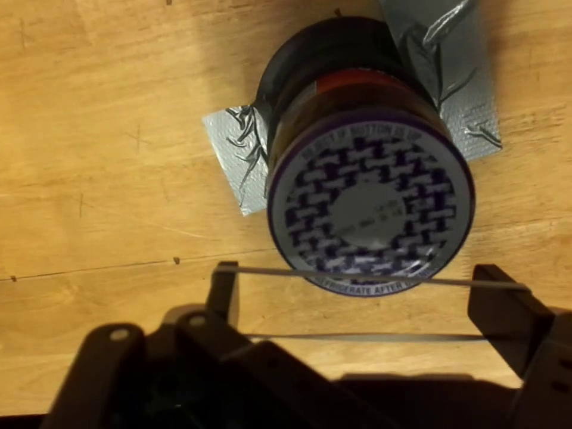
Relative to the camera, pixel (x=559, y=292) sits at a depth of 31.4 centimeters.
Seen from the camera, pixel (x=321, y=342) lies at a depth of 35.3 centimeters.
The distance from the camera to pixel (x=210, y=233) is 30.9 centimeters.
Pixel (x=321, y=342) lies at a distance from pixel (x=210, y=233) of about 13.0 centimeters.
The estimated depth of pixel (x=130, y=160) from the camera is 28.7 centimeters.
In camera coordinates, pixel (x=515, y=239) has a depth of 29.7 centimeters.
Seen from the camera, pixel (x=120, y=182) lies at a depth of 29.4 centimeters.
Seen from the camera, pixel (x=389, y=298) lies at a depth of 32.7 centimeters.
